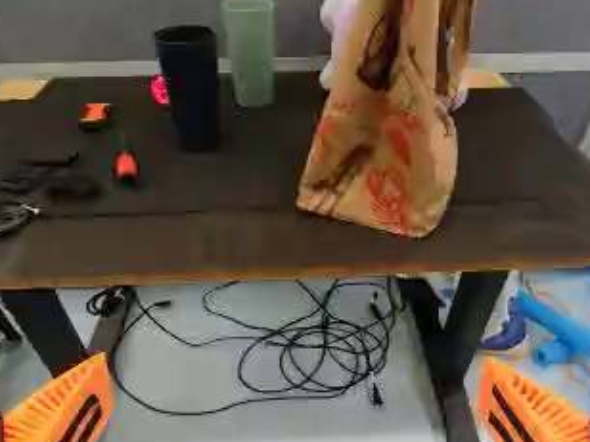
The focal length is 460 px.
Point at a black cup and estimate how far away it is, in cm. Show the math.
Location: (186, 85)
Opposite edges: (183, 26), (200, 151)
Apparent size = √((200 − 183)² + (151 − 26)²) = 126 px
True size ≈ 18.4 cm
Depth = focal length × true size ÷ apparent size = 460 × 18.4 ÷ 126 = 67.2 cm
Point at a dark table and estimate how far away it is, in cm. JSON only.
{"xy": [182, 228], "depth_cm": 60.4}
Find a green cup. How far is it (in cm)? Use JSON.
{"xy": [248, 50], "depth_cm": 77.7}
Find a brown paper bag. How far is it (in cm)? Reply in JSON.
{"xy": [384, 152], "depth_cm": 55.3}
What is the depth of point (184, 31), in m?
0.69
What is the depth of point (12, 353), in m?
1.23
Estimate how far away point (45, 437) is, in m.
0.13
